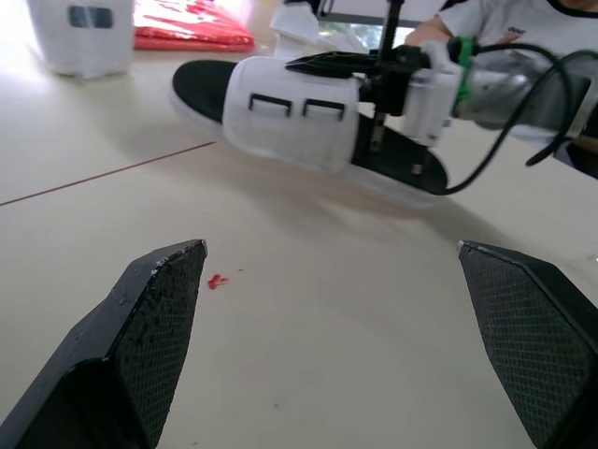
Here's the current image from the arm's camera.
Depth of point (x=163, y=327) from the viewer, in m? Close to 0.072 m.
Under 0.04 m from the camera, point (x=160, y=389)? no
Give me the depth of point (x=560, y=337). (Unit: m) It's roughly 0.063 m from the lens.
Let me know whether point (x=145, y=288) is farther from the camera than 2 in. yes
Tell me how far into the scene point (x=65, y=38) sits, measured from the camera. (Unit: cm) Around 35.9 cm.
